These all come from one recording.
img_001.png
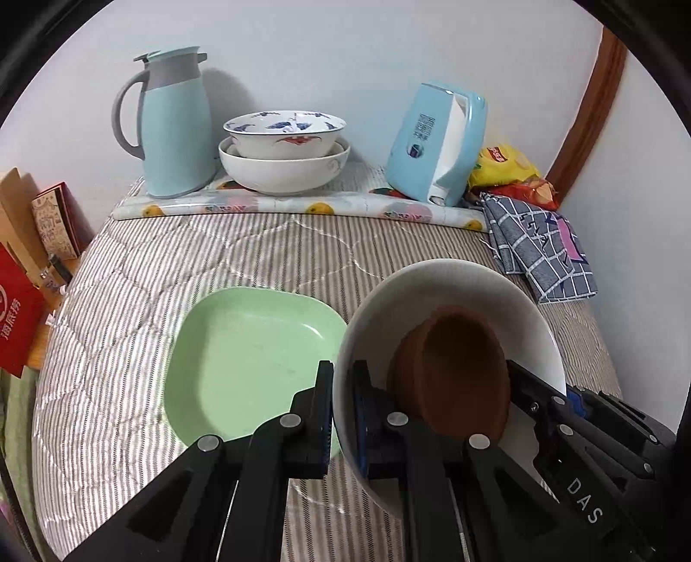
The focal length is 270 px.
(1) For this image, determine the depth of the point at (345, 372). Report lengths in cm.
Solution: Roughly 9.7 cm.
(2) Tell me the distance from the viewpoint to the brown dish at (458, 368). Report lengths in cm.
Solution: Roughly 12.4 cm.
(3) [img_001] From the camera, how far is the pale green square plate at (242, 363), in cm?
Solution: Roughly 20.7 cm.
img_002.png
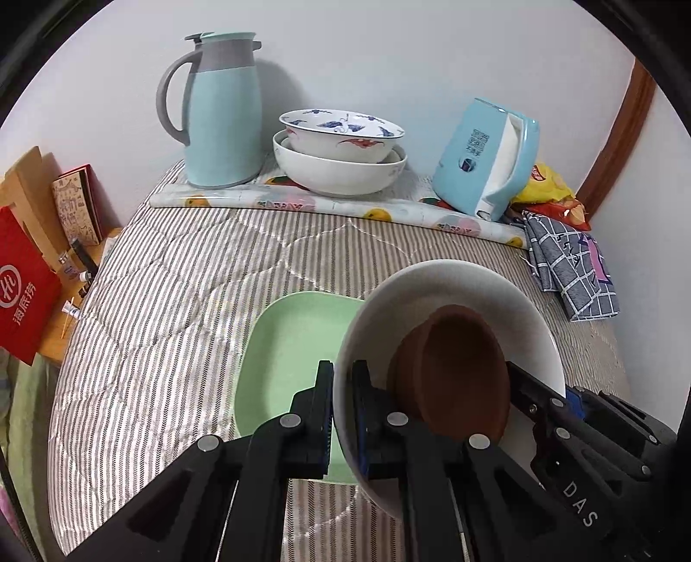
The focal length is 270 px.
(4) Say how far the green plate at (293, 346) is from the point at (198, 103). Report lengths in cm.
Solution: Roughly 33.1 cm.
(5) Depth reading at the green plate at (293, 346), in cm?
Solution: Roughly 21.4 cm.
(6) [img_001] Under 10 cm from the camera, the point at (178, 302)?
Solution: No.
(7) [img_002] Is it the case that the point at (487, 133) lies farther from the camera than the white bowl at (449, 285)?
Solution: Yes.
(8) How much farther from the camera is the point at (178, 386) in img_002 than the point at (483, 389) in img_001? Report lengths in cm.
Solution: 7.3 cm.
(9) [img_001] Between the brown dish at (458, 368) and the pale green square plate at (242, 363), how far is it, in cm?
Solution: Roughly 16.6 cm.
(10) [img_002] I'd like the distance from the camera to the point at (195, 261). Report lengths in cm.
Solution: Roughly 26.8 cm.
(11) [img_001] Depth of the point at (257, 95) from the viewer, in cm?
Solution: Roughly 34.4 cm.
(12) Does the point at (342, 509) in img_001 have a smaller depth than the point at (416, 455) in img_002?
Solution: No.
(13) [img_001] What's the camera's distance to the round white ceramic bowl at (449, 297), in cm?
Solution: Roughly 13.4 cm.
